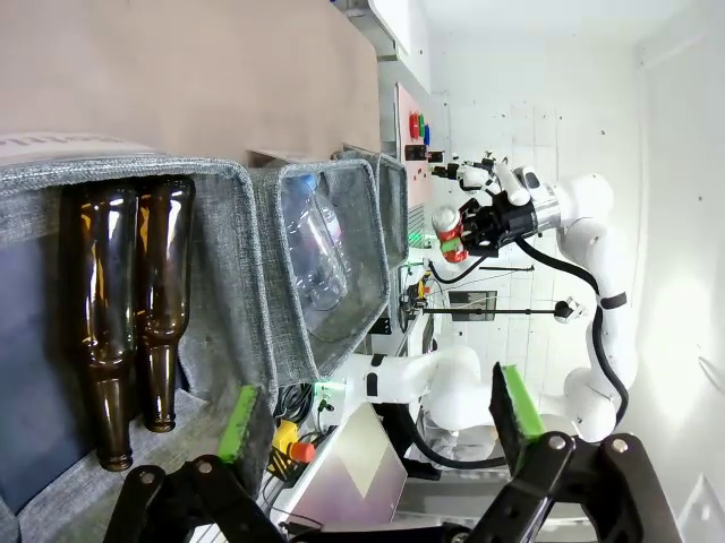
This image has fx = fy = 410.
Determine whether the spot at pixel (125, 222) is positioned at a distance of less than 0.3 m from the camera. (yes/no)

yes

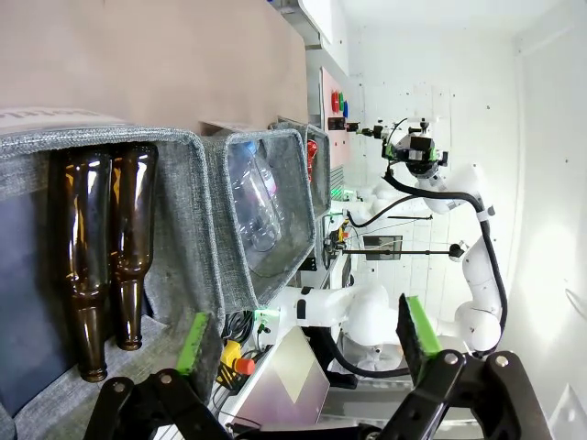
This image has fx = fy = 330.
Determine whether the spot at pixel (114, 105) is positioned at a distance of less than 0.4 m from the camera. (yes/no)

yes

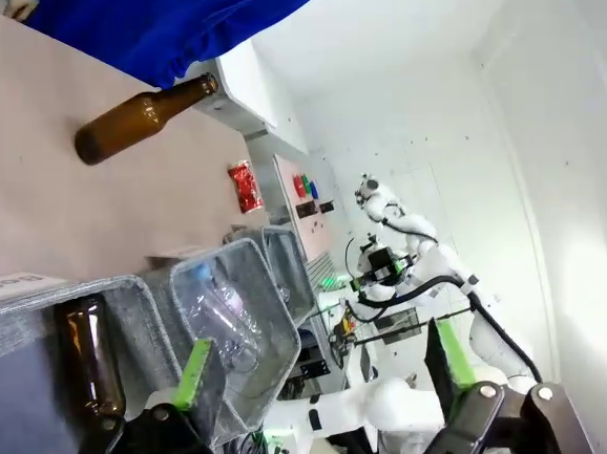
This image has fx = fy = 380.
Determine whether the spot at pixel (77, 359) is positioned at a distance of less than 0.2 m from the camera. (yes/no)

no

